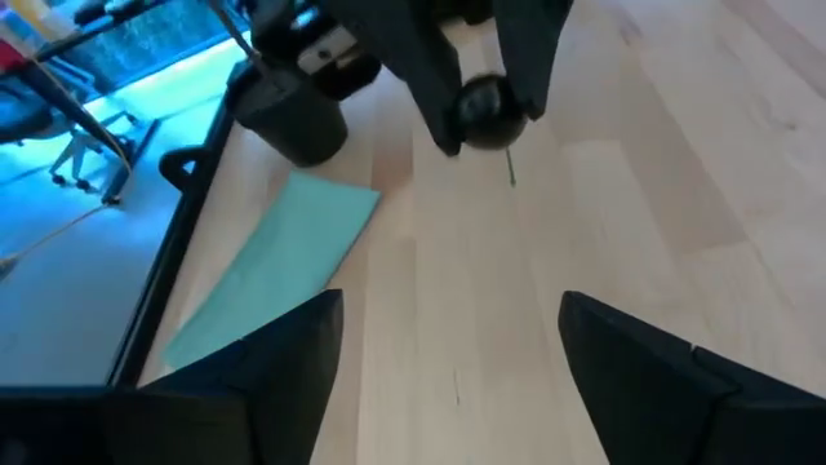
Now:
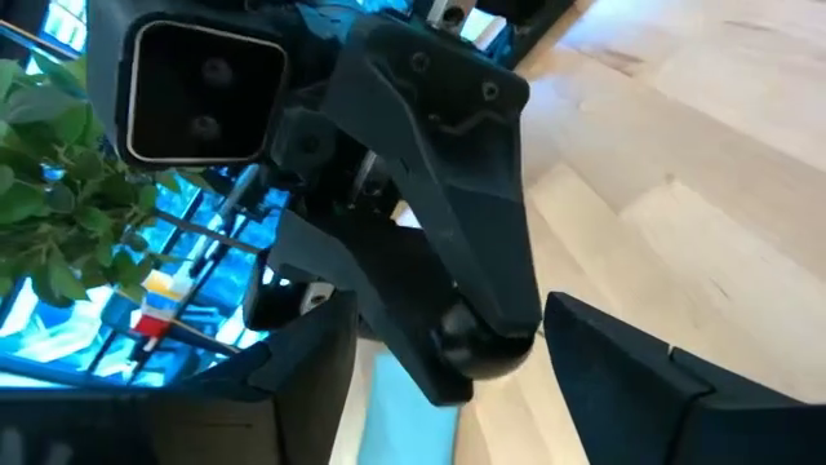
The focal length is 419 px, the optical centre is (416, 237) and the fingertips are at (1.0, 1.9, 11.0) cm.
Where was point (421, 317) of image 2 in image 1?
[445, 84]
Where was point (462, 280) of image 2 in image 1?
[510, 65]
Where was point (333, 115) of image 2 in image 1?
out of view
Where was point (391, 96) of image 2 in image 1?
out of view
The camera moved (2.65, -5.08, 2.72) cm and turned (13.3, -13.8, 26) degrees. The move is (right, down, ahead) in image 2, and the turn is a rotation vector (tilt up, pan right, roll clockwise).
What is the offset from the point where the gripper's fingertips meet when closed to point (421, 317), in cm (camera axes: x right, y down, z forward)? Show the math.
Same point in image 1: (445, 84)
Lens distortion: small
With the camera's turn undone = (445, 84) rotated by (-13.3, 13.8, -26) degrees = (494, 162)
Shift in y = 162 - 317 = -155 px
Pixels from centre = 162 - 237 = -75 px
Depth = (focal length × move down - pixels from centre × move ahead) / shift = (419 × (-5.08) - (-75) × 2.72) / (-155) = (-2128.52 - (-204)) / (-155) = -1924.52 / (-155) = 12.4 cm
Right of the camera = (x - centre x) × depth / focal length = (421 - 416) × 12.4 / 419 = 0.1 cm
Down from the camera = (y - centre y) × depth / focal length = (317 - 237) × 12.4 / 419 = 2.4 cm
Offset = (right, down, depth) - fingertips = (0.1, 2.4, 12.4) - (1.0, 1.9, 11.0) = (-0.9, 0.5, 1.4) cm
Between the fingers? maybe
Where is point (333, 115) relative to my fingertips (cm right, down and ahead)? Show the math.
Same point in image 1: out of view, so can't triangulate
Depth ≈ 11.8 cm
Right of the camera = (x - centre x) × depth / focal length = (333 - 416) × 11.8 / 419 = -2.3 cm
Down from the camera = (y - centre y) × depth / focal length = (115 - 237) × 11.8 / 419 = -3.4 cm
Offset = (right, down, depth) - fingertips = (-2.3, -3.4, 11.8) - (1.0, 1.9, 11.0) = (-3.3, -5.3, 0.8) cm
Between the fingers? no
